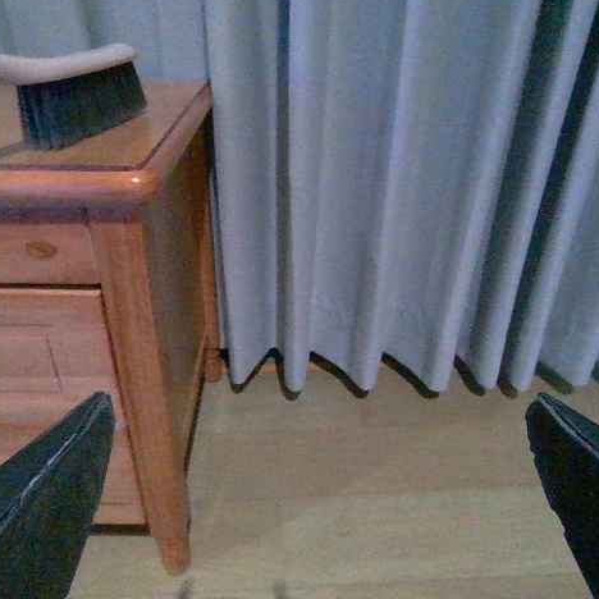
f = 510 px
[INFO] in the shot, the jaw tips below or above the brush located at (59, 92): below
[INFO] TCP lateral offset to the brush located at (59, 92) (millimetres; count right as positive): -179
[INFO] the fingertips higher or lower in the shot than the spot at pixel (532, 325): lower
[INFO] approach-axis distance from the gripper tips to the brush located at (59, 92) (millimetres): 350
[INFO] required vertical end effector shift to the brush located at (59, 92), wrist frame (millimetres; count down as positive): -10
